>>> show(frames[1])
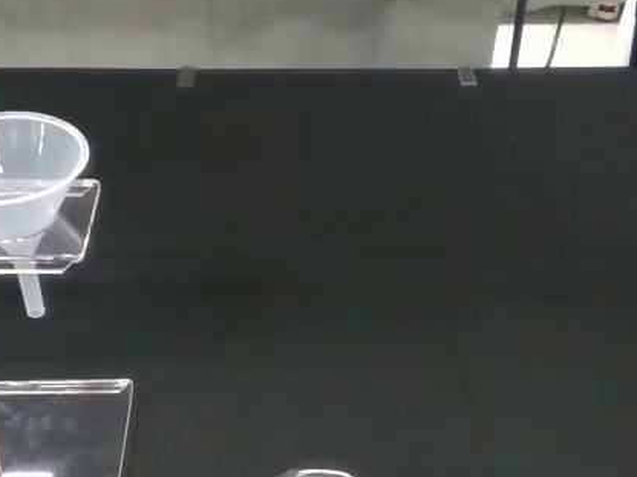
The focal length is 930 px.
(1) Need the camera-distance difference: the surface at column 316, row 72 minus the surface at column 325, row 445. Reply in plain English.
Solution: The offset in depth of the surface at column 316, row 72 relative to the surface at column 325, row 445 is 41.7 centimeters.
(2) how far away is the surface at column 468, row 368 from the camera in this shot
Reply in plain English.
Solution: The surface at column 468, row 368 appears at a camera distance of 69.0 centimeters.
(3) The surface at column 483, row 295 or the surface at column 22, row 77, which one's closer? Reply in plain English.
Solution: Between the surface at column 22, row 77 and the surface at column 483, row 295, the lens is nearest to the surface at column 483, row 295.
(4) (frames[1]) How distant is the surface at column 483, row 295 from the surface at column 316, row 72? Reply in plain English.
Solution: The real-world distance between the surface at column 316, row 72 and the surface at column 483, row 295 is approximately 39.4 centimeters.
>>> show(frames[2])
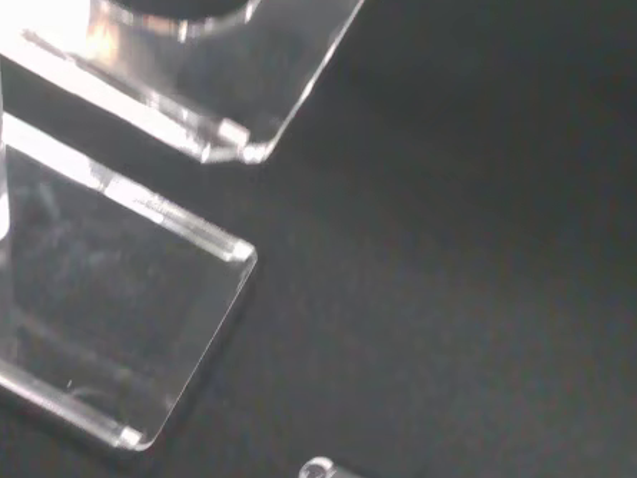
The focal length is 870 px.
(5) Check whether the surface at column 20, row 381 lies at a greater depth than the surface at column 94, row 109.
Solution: No
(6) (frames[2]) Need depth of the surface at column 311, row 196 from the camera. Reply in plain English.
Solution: In camera coordinates, the surface at column 311, row 196 has a depth of 39.3 centimeters.
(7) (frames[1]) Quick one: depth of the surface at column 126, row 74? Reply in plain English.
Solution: From where the picture was taken, the surface at column 126, row 74 is about 103.0 centimeters away.
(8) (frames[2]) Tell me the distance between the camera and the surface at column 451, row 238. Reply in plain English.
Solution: From where the picture was taken, the surface at column 451, row 238 is about 40.3 centimeters away.
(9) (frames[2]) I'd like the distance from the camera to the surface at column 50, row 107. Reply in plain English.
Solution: The photo places the surface at column 50, row 107 at a depth of 37.6 centimeters.
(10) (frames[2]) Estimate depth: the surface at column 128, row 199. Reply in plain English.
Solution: The photo places the surface at column 128, row 199 at a depth of 36.4 centimeters.
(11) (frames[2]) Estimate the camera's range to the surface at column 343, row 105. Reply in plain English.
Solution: Along the camera's viewing axis, the surface at column 343, row 105 is 42.2 centimeters out.
